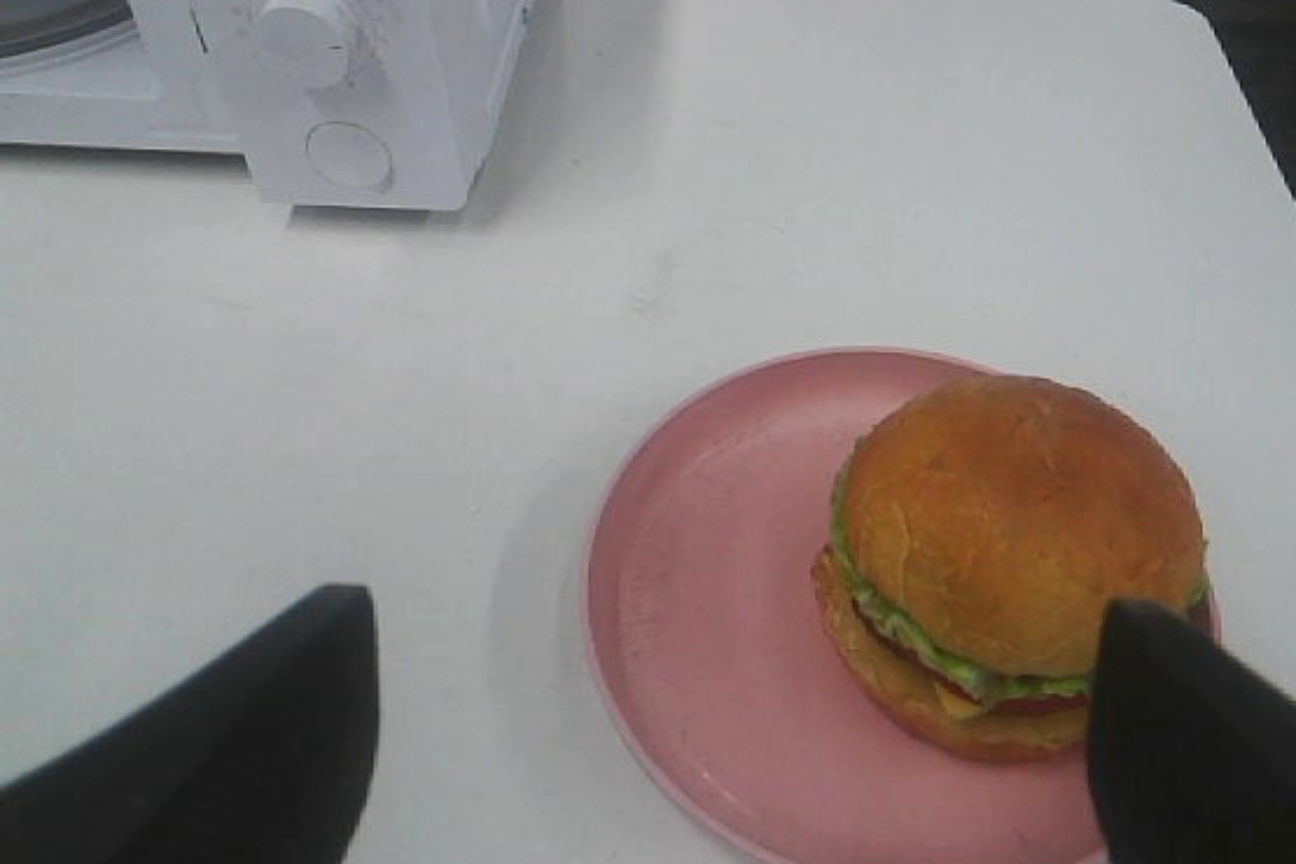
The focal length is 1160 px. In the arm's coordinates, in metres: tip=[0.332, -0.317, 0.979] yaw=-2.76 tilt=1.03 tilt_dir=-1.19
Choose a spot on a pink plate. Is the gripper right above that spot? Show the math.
Pink plate: at (734, 699)
Where the gripper would land: below the image
Gap right in the image ≈ 0.002 m
Gap up in the image ≈ 0.098 m
Image right, in the arm's axes = (cos(yaw), sin(yaw)) = (cos(-2.76), sin(-2.76)) = (-0.928, -0.372)
Image up, in the arm's axes = (-sin(yaw), cos(yaw)) = (0.372, -0.928)
Move = gap right × image right + gap up × image up = 0.002 × (-0.928, -0.372) + 0.098 × (0.372, -0.928) = (0.035, -0.092) m
Target = tip + move = (0.332, -0.317) + (0.035, -0.092) = (0.367, -0.409) m
Length of the move = √(0.035² + (-0.092)²) = 0.098 m
Lined up (within 0.02 m)? 0.098 ≥ 0.02, so no
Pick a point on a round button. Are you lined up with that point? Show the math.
Round button: at (351, 157)
Where the gripper would land: below the image
Gap right in the image ≈ -0.163 m
Gap up in the image ≈ 0.336 m
Image right, in the arm's axes = (cos(yaw), sin(yaw)) = (cos(-2.76), sin(-2.76)) = (-0.928, -0.372)
Image up, in the arm's axes = (-sin(yaw), cos(yaw)) = (0.372, -0.928)
Move = gap right × image right + gap up × image up = -0.163 × (-0.928, -0.372) + 0.336 × (0.372, -0.928) = (0.276, -0.251) m
Target = tip + move = (0.332, -0.317) + (0.276, -0.251) = (0.608, -0.568) m
Length of the move = √(0.276² + (-0.251)²) = 0.373 m
Lined up (within 0.02 m)? 0.373 ≥ 0.02, so no
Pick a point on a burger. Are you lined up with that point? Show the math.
Burger: at (1009, 505)
Where the gripper would land: below the image
Gap right in the image ≈ 0.075 m
Gap up in the image ≈ 0.114 m
Image right, in the arm's axes = (cos(yaw), sin(yaw)) = (cos(-2.76), sin(-2.76)) = (-0.928, -0.372)
Image up, in the arm's axes = (-sin(yaw), cos(yaw)) = (0.372, -0.928)
Move = gap right × image right + gap up × image up = 0.075 × (-0.928, -0.372) + 0.114 × (0.372, -0.928) = (-0.027, -0.134) m
Target = tip + move = (0.332, -0.317) + (-0.027, -0.134) = (0.305, -0.451) m
Length of the move = √((-0.027)² + (-0.134)²) = 0.137 m
Lined up (within 0.02 m)? 0.137 ≥ 0.02, so no
